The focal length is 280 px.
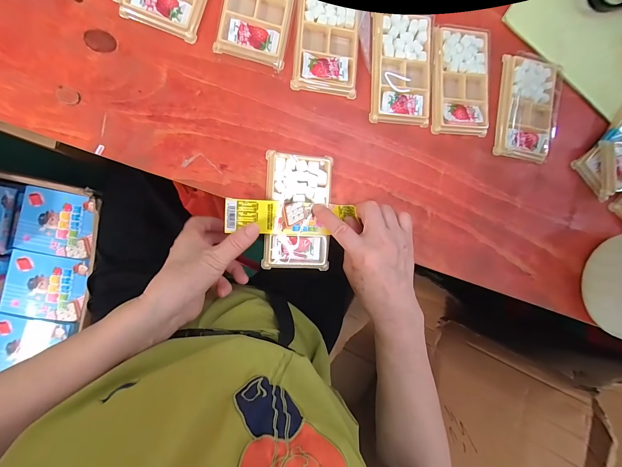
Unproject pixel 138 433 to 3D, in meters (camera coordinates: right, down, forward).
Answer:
(-0.108, 0.125, 0.175)

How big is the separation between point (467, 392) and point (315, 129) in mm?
644

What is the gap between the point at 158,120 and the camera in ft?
1.028

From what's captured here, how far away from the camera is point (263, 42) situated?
32.1 cm

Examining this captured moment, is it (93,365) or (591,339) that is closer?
(93,365)

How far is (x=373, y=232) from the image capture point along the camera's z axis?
0.986 ft

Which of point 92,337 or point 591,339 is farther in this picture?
point 591,339

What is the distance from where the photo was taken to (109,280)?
0.437 meters

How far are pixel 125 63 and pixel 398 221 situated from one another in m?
0.350

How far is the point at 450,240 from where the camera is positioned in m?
0.375

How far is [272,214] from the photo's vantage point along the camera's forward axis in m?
0.318

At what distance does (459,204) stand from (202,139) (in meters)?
0.336

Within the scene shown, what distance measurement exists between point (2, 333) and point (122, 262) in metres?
0.461

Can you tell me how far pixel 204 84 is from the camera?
319 millimetres

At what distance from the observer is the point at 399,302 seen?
1.001 feet

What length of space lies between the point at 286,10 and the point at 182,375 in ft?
1.295

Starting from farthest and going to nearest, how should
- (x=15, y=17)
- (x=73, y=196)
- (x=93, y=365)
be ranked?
(x=73, y=196) > (x=15, y=17) > (x=93, y=365)

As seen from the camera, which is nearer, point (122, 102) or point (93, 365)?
point (93, 365)

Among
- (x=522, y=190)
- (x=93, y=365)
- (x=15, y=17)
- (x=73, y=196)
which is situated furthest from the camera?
(x=73, y=196)

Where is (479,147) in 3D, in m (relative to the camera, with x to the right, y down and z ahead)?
(0.231, -0.118, 0.382)

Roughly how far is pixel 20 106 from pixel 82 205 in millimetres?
415

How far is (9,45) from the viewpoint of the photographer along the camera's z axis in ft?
0.946

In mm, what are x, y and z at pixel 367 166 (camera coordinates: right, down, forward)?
(72, -85, 355)
